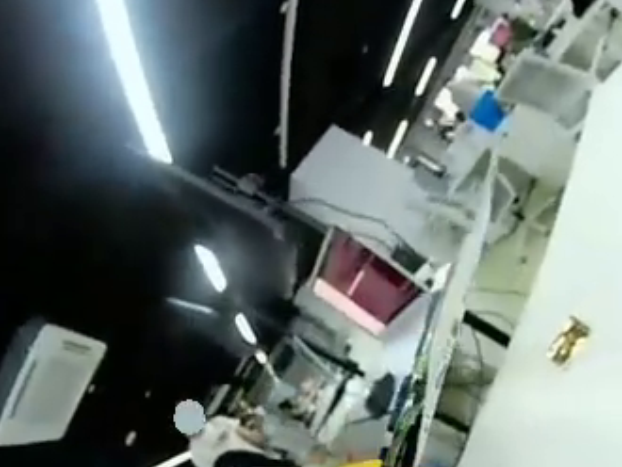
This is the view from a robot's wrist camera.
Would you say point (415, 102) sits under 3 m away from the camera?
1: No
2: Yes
1
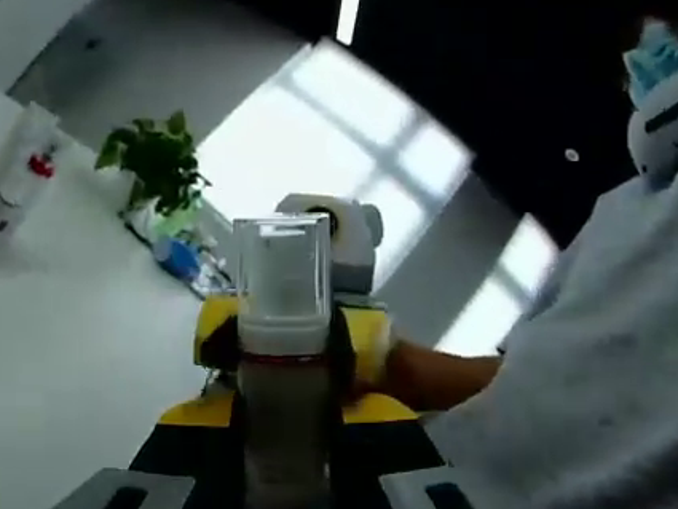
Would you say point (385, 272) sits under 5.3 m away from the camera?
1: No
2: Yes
2
